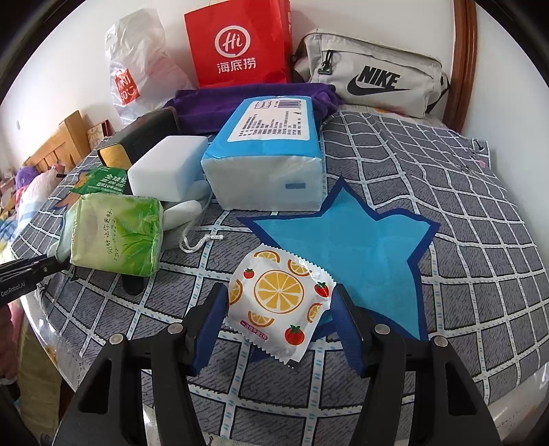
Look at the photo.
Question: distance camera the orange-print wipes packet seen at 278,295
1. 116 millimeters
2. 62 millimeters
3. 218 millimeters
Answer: 1

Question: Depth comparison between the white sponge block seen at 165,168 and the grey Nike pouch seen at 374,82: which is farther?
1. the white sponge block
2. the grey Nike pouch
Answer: 2

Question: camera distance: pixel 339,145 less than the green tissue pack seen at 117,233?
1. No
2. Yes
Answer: 1

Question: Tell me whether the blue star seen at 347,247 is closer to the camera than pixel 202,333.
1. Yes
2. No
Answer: 2

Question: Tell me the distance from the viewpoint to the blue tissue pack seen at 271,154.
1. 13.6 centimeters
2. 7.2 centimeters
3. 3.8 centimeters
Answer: 1

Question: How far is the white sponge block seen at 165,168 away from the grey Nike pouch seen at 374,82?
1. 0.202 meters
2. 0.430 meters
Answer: 2

